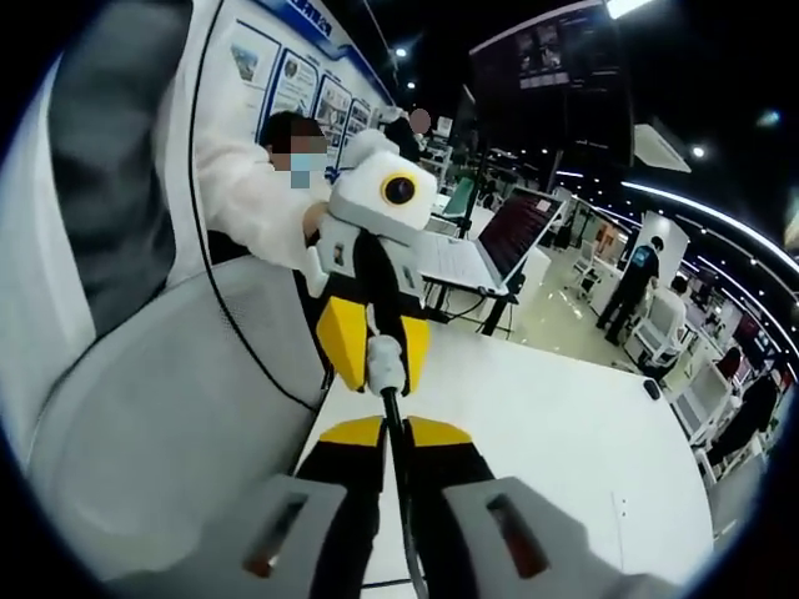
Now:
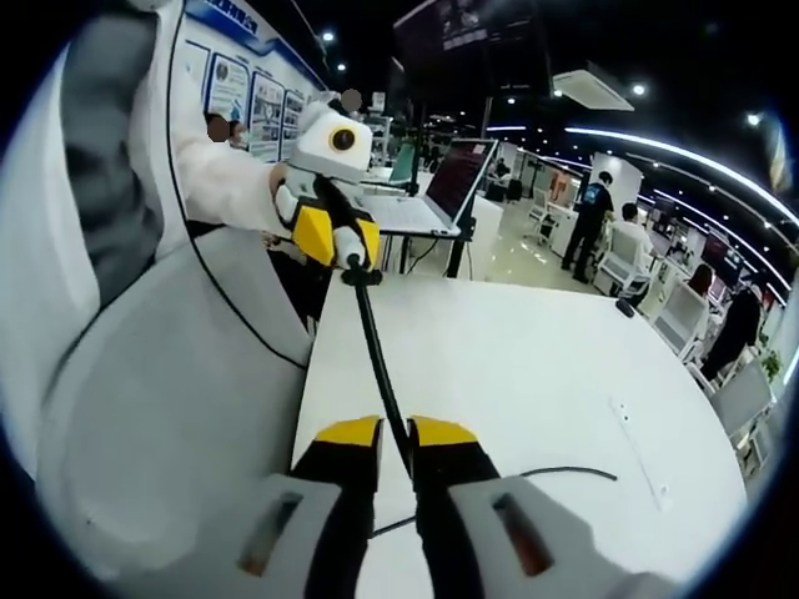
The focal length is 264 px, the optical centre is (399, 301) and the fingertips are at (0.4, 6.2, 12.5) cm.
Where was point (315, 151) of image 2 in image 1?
[361, 200]
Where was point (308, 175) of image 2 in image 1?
[350, 230]
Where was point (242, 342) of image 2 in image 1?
[251, 381]
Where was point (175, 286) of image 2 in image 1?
[185, 319]
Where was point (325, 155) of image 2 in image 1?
[374, 206]
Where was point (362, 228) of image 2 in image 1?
[406, 332]
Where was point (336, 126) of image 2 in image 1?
[392, 172]
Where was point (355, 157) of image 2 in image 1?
[412, 213]
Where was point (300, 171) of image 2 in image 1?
[340, 223]
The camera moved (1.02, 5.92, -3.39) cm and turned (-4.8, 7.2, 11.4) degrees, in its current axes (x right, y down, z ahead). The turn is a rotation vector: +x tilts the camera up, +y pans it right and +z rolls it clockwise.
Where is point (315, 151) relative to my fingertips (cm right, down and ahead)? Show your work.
Match in image 1: (361, 200)
Lens distortion: too large to triangulate
Depth by eye: about 20.1 cm
Right of the camera: about -7.5 cm
Down from the camera: about -13.5 cm
Offset = (right, down, depth) - fingertips = (-7.5, -13.5, 20.1) - (0.4, 6.2, 12.5) = (-7.9, -19.7, 7.6) cm
Between the fingers? no
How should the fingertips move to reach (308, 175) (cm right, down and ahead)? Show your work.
Match in image 1: (350, 230)
Lens distortion: too large to triangulate
Depth by eye: about 21.2 cm
Right of the camera: about -8.2 cm
Down from the camera: about -11.6 cm
Offset = (right, down, depth) - fingertips = (-8.2, -11.6, 21.2) - (0.4, 6.2, 12.5) = (-8.6, -17.8, 8.7) cm
Between the fingers? no
